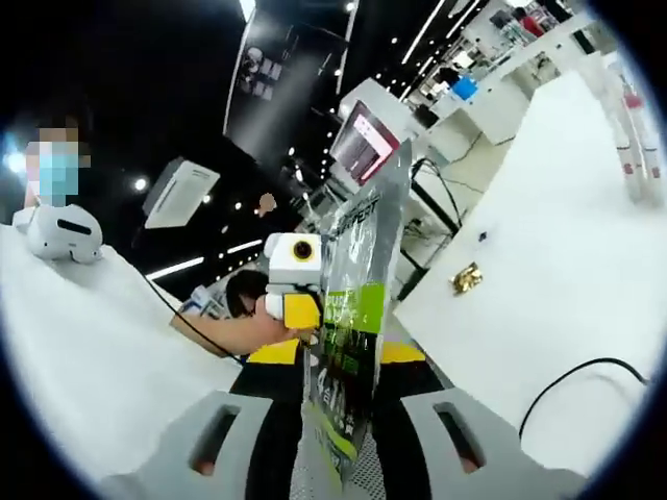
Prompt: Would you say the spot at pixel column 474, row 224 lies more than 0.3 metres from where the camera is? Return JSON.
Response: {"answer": true}

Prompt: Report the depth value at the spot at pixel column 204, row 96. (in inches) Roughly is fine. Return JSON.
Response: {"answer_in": 64}

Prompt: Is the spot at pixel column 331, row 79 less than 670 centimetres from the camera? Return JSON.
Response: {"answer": true}

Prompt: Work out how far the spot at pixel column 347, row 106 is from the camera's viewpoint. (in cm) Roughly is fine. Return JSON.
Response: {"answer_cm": 418}

